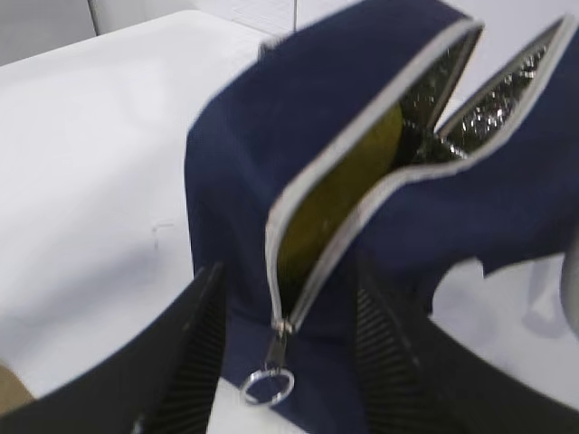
Which one is closer up, the spot at pixel 142,95 or the spot at pixel 41,338?
the spot at pixel 41,338

Which one is closer up, the spot at pixel 223,230 or the spot at pixel 147,202?
the spot at pixel 223,230

Which one is closer up, the spot at pixel 176,409 or the spot at pixel 511,225?
the spot at pixel 176,409

At what distance from the camera does the spot at pixel 393,326 appear? No need to be exact. Write numbers in words.
nine centimetres

Straight-line distance, the spot at pixel 223,230 to the spot at pixel 511,225? No need to be exact. Write numbers in words.
eleven centimetres

How far is the spot at pixel 147,202 to the spot at pixel 142,95? No need to be exact. Write numbers in words.
twenty-two centimetres

